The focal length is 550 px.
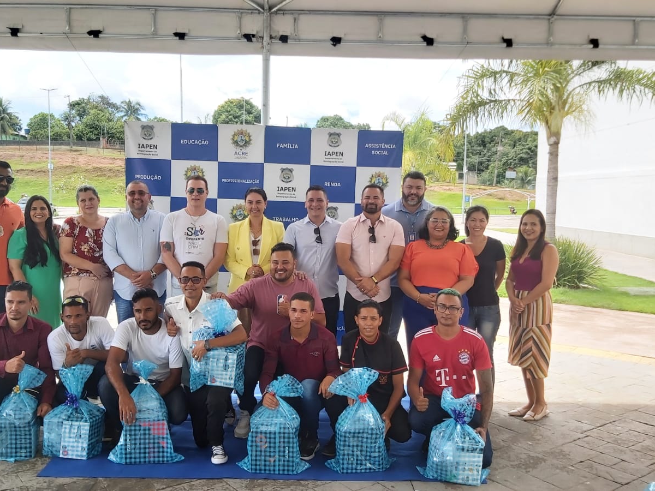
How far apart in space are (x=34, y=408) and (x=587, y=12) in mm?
5296

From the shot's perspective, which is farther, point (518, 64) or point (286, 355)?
point (518, 64)

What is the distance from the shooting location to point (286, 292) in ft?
12.8

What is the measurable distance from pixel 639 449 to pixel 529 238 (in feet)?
5.30

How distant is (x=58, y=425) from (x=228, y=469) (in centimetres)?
110

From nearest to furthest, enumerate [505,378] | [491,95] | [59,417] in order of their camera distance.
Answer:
[59,417] → [505,378] → [491,95]

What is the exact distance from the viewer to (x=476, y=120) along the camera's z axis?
35.5 feet

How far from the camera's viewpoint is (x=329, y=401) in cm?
357

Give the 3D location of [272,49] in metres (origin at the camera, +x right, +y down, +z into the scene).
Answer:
(-0.49, -1.74, 4.93)

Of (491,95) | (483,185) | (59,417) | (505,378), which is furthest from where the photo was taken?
(483,185)

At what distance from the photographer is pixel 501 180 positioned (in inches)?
2019

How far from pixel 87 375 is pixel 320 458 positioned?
1.57 m

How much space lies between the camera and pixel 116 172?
148 ft

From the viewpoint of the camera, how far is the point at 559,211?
2131cm

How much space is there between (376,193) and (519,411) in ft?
6.74

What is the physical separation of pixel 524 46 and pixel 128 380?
4.29 metres

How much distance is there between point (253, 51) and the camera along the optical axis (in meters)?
4.97

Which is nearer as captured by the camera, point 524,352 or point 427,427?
point 427,427

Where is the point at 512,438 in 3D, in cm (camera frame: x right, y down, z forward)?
(130, 136, 396)

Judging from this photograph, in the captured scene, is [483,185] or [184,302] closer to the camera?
[184,302]

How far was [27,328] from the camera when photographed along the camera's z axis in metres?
3.61

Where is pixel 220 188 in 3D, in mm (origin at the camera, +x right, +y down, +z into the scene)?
(-1019, -541, 5224)

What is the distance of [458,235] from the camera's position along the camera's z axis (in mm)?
4424
